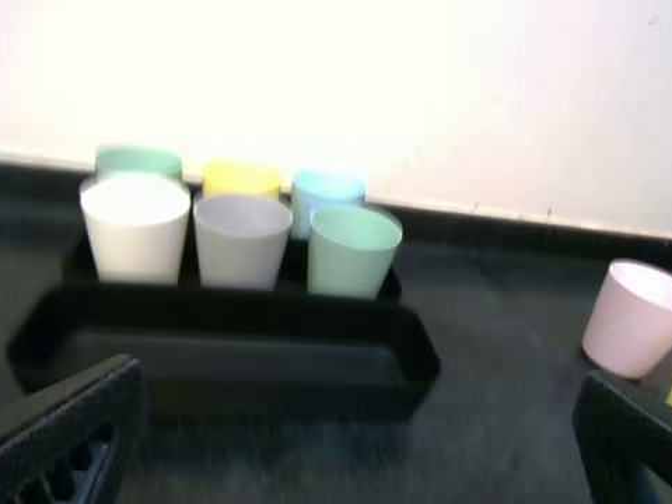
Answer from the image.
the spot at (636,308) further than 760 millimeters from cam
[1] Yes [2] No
2
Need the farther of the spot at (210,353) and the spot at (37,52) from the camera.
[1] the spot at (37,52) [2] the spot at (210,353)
1
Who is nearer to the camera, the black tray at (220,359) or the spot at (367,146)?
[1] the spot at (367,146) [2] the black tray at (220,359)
2
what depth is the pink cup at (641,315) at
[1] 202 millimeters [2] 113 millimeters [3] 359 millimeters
3
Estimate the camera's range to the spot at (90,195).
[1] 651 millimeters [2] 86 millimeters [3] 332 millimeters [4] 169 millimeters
3
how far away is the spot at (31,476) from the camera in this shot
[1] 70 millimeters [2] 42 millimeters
1
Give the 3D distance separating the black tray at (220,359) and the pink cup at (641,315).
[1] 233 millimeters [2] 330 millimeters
2
